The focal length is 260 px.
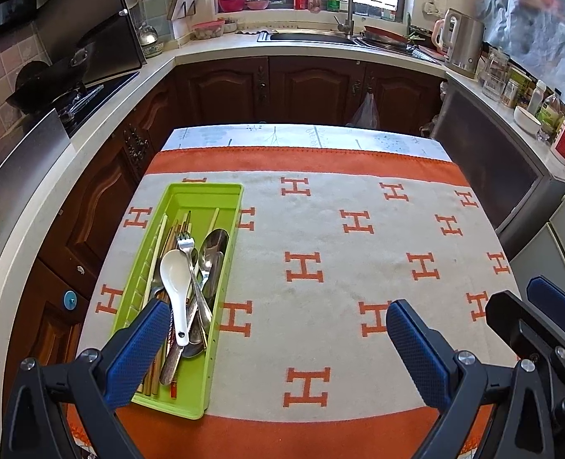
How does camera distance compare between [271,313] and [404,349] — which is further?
[271,313]

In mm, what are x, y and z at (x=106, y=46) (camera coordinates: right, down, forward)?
(-603, -635, 557)

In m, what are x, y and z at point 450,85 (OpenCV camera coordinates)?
(0.688, -0.580, 0.752)

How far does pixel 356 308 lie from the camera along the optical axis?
0.293 m

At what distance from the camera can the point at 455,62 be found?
2.463 ft

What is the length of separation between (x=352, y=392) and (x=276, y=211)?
0.270 metres

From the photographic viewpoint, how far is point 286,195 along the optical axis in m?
0.407

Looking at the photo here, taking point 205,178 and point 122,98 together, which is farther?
point 122,98

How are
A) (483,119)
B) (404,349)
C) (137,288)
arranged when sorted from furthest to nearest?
(483,119), (137,288), (404,349)

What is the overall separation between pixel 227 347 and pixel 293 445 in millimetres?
134

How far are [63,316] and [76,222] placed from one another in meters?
0.183

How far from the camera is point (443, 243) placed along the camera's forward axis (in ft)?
1.158

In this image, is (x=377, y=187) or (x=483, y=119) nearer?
(x=377, y=187)

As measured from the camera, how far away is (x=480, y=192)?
27.04 inches

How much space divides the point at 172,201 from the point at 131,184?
0.339 metres

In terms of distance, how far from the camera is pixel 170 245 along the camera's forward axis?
337 mm

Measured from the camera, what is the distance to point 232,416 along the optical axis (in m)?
0.214

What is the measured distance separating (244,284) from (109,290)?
19.7 cm

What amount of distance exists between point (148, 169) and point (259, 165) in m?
0.224

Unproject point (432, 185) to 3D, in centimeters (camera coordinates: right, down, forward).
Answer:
(29.4, -8.5, 43.6)

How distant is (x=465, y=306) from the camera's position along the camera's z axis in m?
0.286

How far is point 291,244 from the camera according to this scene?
350 mm

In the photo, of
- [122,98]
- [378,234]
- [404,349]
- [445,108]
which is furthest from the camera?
[445,108]
